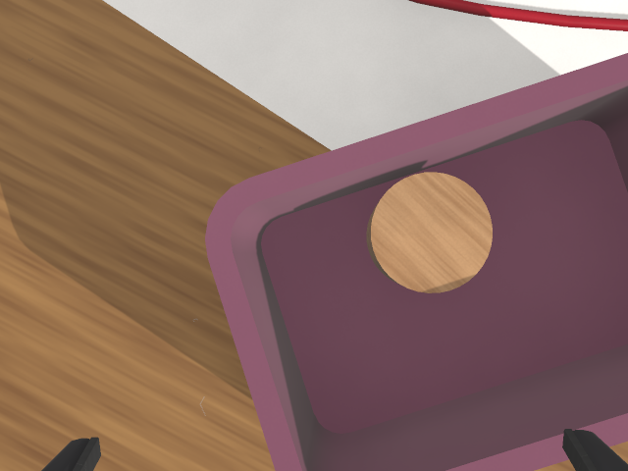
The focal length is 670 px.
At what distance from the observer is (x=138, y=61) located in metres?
0.295

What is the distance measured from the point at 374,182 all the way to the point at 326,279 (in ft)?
0.157

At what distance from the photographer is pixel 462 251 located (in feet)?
0.790

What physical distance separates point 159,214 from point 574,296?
18.1cm

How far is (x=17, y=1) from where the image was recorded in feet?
0.978

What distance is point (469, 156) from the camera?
11.18 inches

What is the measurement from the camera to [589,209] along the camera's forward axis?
0.923ft

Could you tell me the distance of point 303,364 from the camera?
0.284m

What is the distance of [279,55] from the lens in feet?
0.958

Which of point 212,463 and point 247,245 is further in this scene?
point 212,463

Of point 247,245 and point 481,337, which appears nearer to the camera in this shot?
point 247,245

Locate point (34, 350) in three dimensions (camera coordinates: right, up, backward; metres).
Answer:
(-0.122, -0.051, -0.293)

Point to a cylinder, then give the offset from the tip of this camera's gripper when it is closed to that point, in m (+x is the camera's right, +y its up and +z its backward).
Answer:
[430, 233], offset (0.039, 0.045, -0.098)

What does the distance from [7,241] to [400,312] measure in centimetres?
17.5

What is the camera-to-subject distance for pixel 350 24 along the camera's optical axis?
291 mm

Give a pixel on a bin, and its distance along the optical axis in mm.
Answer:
(549, 298), 281 mm

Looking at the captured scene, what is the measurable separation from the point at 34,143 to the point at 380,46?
15.8 cm

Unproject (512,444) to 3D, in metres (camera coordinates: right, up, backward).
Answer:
(0.062, -0.065, -0.207)
